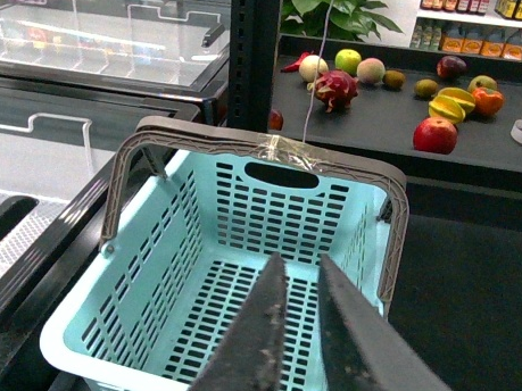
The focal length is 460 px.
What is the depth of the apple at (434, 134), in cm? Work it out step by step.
Real size ≈ 9.2 cm
Opposite edges: (415, 131), (456, 138)
Apparent size = √((456 − 415)² + (138 − 131)²) = 42 px
Depth = focal length × real size ÷ apparent size = 460 × 9.2 ÷ 42 = 100.8 cm
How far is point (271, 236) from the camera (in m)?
0.720
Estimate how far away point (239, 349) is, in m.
0.070
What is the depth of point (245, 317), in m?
0.077
